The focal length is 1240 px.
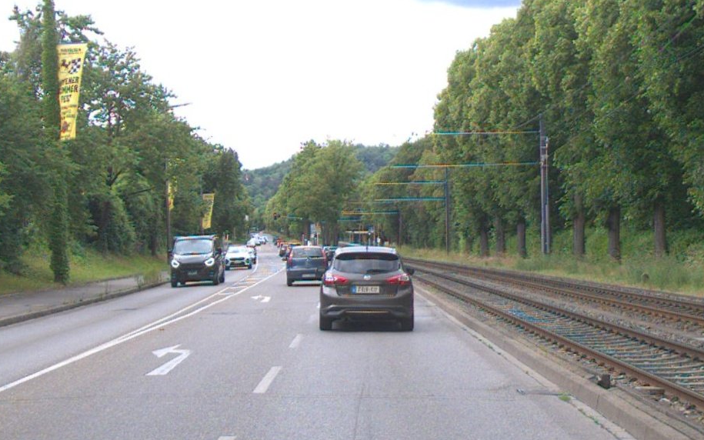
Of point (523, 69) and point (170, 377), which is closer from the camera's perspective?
point (170, 377)

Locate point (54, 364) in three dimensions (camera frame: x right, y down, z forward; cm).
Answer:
(-407, 189, 1708)

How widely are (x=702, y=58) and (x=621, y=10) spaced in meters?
4.83

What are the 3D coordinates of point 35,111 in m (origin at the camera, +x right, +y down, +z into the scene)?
(-10.24, -3.32, 40.55)

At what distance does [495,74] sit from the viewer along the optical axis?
73.3 m

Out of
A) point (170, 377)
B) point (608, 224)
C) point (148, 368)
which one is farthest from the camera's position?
point (608, 224)

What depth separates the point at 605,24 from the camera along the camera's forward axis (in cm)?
5042

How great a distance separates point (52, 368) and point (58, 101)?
31.6 metres

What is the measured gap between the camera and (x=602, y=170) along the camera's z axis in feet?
183

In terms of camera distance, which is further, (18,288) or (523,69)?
(523,69)

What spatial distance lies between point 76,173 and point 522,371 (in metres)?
29.7

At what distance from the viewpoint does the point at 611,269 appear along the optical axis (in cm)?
5191

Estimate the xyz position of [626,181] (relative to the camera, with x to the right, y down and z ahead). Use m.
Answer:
(11.19, -1.47, 50.29)

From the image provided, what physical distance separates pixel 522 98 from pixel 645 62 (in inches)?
962

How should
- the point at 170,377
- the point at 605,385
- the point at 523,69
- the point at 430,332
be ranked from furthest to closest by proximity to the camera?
1. the point at 523,69
2. the point at 430,332
3. the point at 170,377
4. the point at 605,385

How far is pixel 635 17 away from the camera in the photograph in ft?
141

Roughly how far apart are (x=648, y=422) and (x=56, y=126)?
39012 millimetres

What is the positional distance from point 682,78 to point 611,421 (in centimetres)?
3233

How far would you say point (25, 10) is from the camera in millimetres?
47011

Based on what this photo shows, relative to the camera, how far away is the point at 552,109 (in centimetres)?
6535

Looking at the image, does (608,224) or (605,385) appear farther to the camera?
(608,224)

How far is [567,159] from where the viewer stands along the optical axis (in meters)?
66.3

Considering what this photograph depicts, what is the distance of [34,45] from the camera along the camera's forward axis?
1899 inches
